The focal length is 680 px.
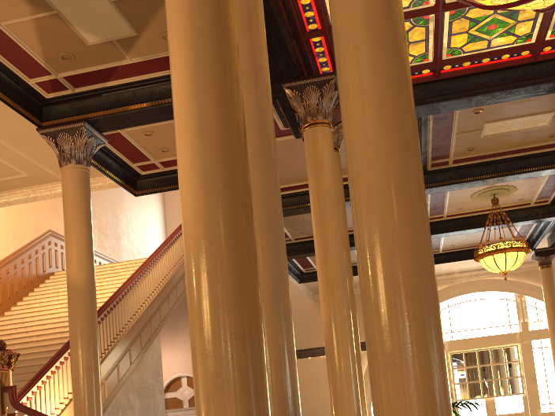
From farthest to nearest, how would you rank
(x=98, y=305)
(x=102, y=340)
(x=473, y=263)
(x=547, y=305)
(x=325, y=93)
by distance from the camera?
(x=473, y=263) > (x=547, y=305) > (x=98, y=305) > (x=102, y=340) > (x=325, y=93)

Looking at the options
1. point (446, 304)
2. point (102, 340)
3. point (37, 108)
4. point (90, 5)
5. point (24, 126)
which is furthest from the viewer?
point (446, 304)

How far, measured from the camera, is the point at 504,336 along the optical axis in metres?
23.2

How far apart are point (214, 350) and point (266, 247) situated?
1.08 metres

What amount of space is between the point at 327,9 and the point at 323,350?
60.5 ft

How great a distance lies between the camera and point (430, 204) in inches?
595

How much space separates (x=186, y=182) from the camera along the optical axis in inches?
131

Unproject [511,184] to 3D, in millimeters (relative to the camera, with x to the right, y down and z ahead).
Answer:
(4856, -477, 14341)

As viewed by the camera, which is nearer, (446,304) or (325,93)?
(325,93)

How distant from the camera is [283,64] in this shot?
26.8 feet

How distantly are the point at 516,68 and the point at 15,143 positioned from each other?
23.4ft

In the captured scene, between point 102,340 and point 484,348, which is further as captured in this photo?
point 484,348

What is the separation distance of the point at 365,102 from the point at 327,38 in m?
5.16

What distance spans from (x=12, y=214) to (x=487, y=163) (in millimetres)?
10962

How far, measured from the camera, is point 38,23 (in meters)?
7.54

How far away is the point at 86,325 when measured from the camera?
841 cm

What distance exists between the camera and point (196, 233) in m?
3.23

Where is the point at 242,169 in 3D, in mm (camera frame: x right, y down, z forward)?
(-171, -177, 3370)

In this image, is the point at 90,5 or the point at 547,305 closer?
the point at 90,5

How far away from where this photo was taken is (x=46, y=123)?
912cm

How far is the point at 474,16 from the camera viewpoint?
8.14 metres

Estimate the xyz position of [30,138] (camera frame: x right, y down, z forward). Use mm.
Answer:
(-3577, -971, 10340)

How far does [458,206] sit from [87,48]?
9847 millimetres
